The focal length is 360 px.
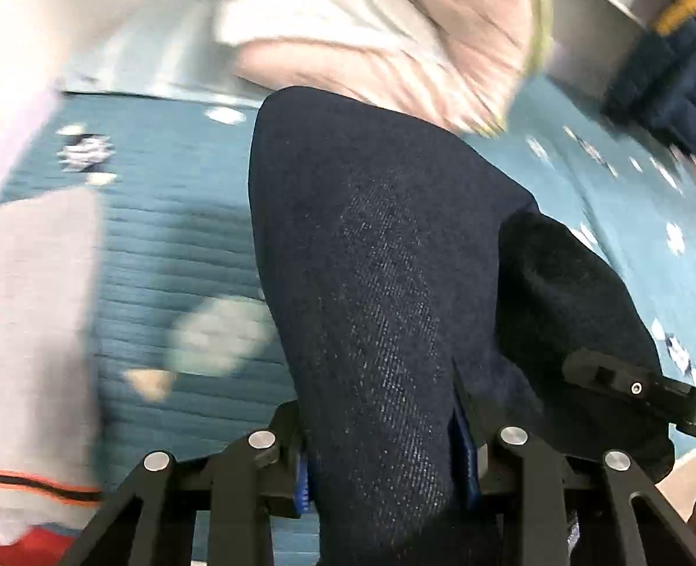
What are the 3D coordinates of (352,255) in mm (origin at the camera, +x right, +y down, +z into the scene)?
(1, -8, 100)

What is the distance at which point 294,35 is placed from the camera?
0.374 m

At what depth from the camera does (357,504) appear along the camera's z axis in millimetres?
69

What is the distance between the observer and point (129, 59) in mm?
381

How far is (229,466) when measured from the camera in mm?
69

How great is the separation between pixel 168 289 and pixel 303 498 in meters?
0.277

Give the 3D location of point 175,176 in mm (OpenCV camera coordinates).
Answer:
(-202, -120, 363)

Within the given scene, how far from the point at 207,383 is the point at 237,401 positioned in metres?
0.029

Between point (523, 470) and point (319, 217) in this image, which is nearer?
point (523, 470)

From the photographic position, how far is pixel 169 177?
36.1 centimetres

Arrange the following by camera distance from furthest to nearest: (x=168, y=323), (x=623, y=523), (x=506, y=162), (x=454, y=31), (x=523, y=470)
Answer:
(x=506, y=162), (x=454, y=31), (x=168, y=323), (x=523, y=470), (x=623, y=523)

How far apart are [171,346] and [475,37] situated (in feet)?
1.757

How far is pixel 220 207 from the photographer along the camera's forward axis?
357mm

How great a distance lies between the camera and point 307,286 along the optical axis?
9.6 cm

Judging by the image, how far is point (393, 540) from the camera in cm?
6.3

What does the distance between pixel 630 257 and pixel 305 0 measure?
677 millimetres

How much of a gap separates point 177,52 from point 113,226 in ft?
0.968

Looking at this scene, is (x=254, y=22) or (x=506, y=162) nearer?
(x=254, y=22)

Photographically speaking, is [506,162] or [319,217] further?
[506,162]

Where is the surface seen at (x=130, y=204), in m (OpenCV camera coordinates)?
(-0.240, -0.084, 0.330)

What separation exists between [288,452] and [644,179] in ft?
3.735

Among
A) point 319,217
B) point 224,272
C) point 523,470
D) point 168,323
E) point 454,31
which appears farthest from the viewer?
point 454,31

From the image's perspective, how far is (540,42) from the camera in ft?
1.610
